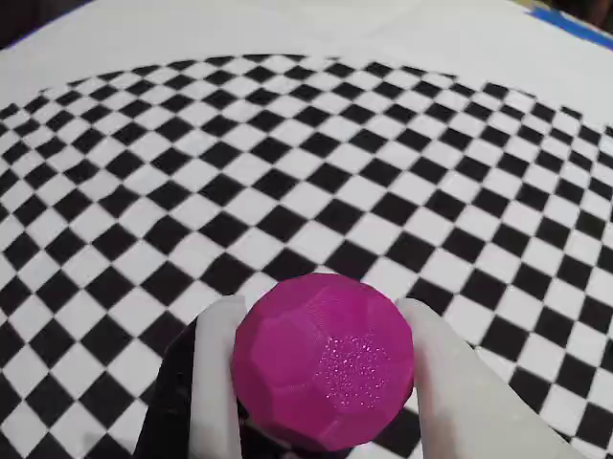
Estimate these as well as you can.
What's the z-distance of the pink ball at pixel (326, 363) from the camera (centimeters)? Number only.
8.9
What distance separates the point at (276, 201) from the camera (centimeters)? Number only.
26.6
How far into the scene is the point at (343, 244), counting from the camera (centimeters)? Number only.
25.0
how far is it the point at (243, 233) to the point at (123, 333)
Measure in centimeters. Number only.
7.8
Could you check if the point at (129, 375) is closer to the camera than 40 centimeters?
yes
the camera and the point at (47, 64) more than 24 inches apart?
no
